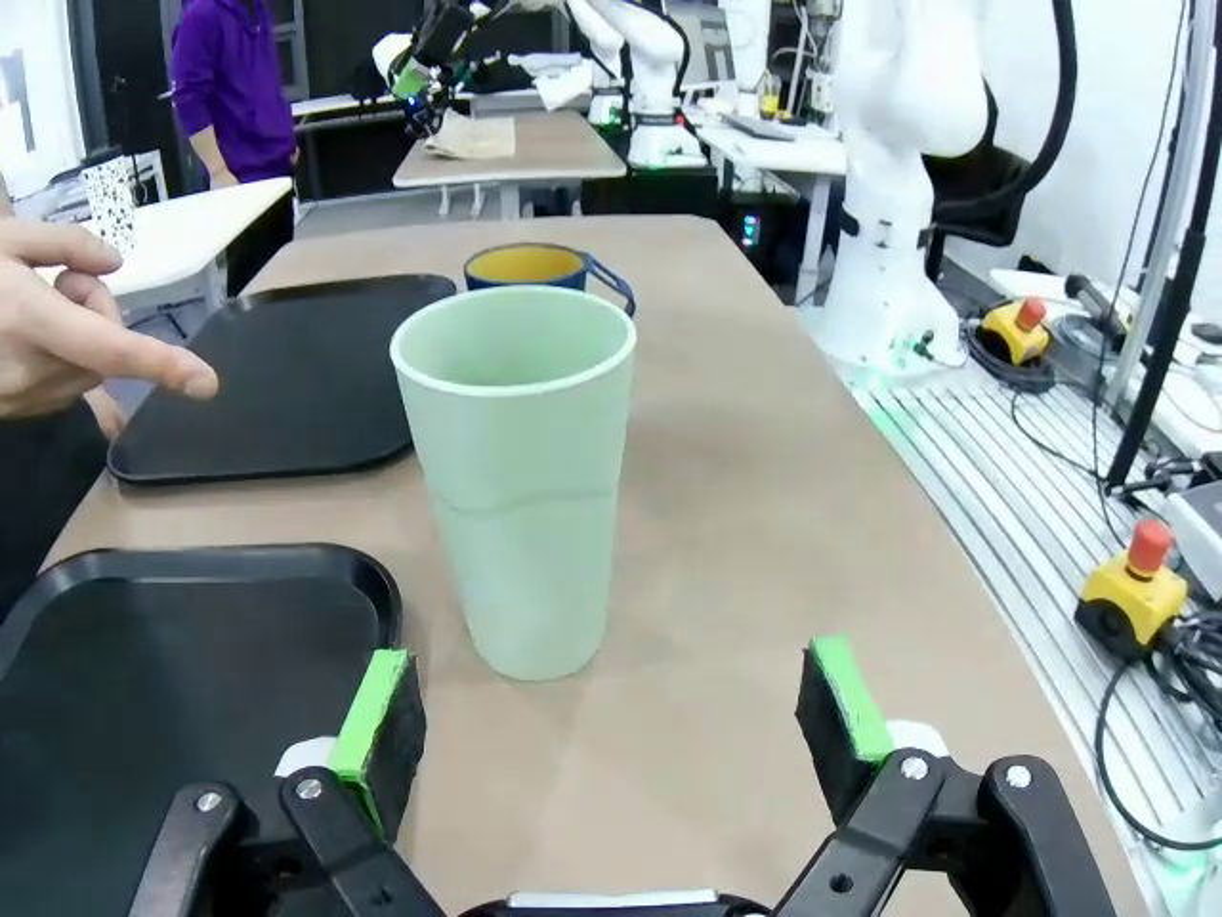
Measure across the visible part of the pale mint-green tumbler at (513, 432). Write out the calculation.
Physical size: about 17.1 cm
Endpoints: (513, 287), (513, 677)
Apparent size = 677 - 287 = 390 px
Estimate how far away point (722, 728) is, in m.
0.288
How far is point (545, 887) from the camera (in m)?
0.228
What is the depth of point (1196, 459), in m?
0.653
